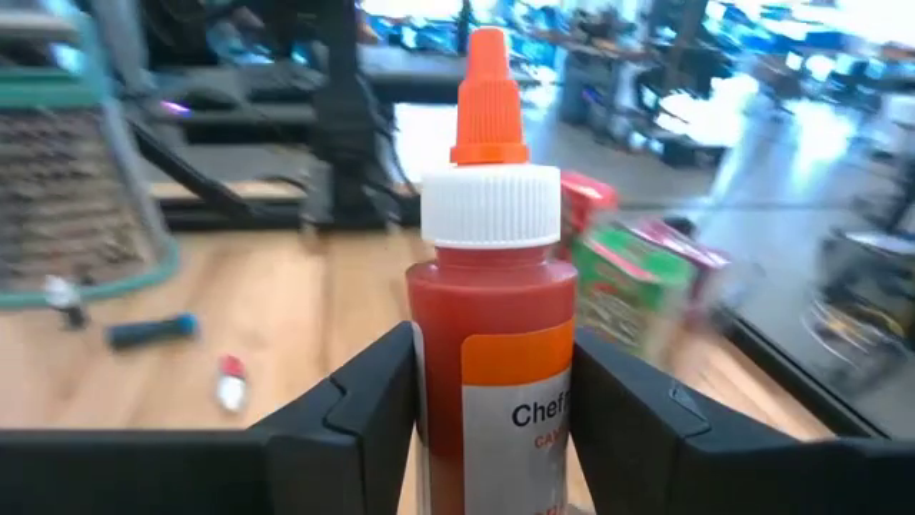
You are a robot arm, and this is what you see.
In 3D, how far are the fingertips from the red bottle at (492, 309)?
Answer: 2.8 cm.
